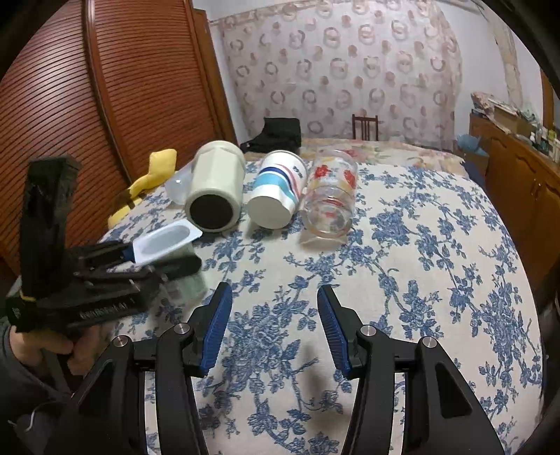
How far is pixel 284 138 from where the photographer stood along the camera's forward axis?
3.810 feet

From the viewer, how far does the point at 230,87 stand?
6.137 feet

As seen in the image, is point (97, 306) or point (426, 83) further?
point (426, 83)

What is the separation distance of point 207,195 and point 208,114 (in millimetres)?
1192

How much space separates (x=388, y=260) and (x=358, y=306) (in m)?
0.059

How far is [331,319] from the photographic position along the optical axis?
0.297ft

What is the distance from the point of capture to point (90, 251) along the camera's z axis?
0.482 ft

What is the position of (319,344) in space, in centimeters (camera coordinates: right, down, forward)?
(3.3, 8.3, 14.0)

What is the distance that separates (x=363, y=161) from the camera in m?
0.981

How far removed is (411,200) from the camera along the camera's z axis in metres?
0.248

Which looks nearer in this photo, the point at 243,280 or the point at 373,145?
the point at 243,280

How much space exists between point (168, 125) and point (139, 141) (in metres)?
0.203

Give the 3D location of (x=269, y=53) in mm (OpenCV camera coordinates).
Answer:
(-43, -1690, 1519)

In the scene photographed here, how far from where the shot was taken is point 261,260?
219mm

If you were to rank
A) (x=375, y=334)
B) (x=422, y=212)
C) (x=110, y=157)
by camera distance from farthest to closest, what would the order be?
(x=110, y=157) > (x=422, y=212) > (x=375, y=334)

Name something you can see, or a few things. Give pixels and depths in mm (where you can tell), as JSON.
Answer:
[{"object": "flowered glass", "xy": [329, 196]}, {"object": "yellow plush toy", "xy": [147, 182], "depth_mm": 656}, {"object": "cream tumbler", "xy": [215, 186], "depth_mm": 233}, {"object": "blue-flowered bedspread", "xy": [402, 263], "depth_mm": 179}]

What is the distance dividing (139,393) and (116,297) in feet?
0.214

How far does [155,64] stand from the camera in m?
0.705
